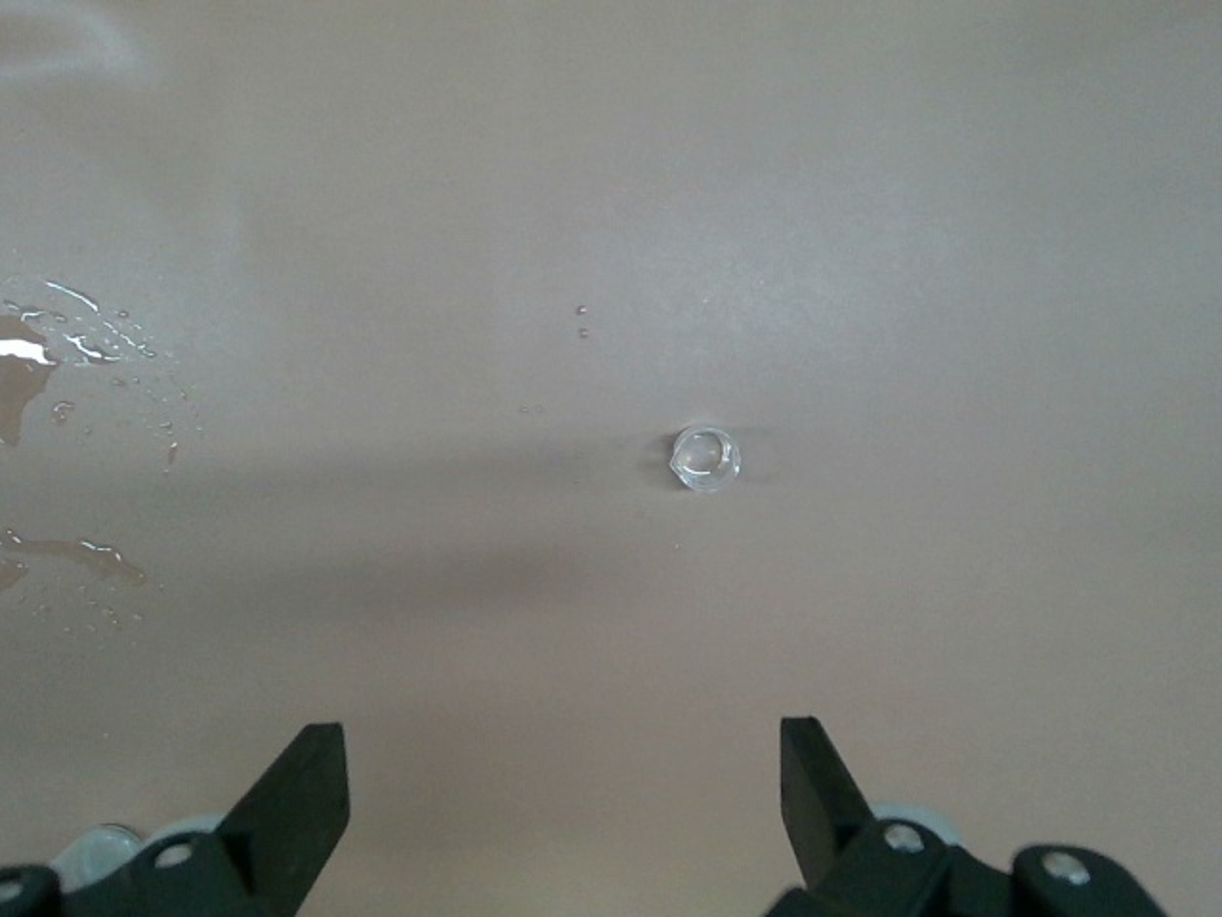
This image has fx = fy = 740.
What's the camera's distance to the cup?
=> 62.7 centimeters
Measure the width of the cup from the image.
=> 5.8 centimeters
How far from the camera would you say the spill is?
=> 62.3 centimeters
